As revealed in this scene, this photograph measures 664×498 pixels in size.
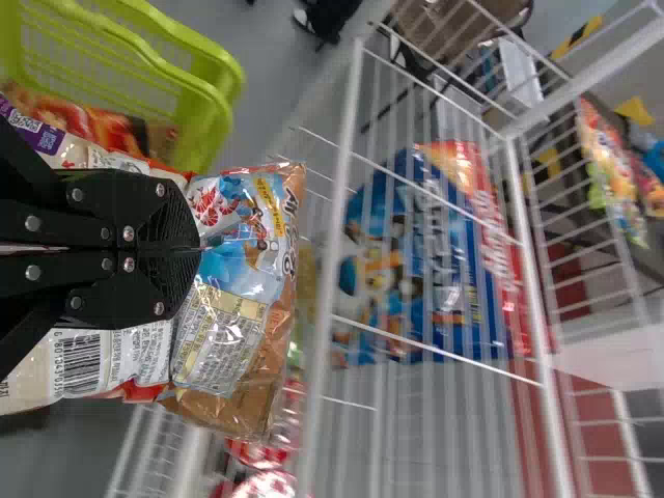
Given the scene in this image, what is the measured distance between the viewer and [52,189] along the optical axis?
0.104 metres

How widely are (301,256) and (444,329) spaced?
245 millimetres

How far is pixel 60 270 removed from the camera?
3.97 inches

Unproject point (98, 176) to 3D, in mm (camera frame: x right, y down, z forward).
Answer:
(-68, -20, 115)

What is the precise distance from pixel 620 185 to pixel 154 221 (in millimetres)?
1280

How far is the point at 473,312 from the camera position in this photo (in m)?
0.433

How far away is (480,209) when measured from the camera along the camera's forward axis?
480 mm

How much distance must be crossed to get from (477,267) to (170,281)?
37.3cm

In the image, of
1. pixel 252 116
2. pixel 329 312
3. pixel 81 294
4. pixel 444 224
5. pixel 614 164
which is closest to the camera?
pixel 81 294

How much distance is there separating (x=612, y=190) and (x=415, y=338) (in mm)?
917

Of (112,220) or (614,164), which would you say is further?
(614,164)

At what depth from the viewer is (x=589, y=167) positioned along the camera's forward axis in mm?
1110

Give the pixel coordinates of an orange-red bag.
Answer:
(93, 122)

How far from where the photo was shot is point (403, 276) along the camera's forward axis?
18.78 inches

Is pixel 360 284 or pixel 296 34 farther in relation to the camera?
pixel 296 34

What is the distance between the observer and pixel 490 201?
0.491 m

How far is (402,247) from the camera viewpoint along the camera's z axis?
1.610ft

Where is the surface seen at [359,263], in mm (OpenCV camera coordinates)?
(29, 21, 522)
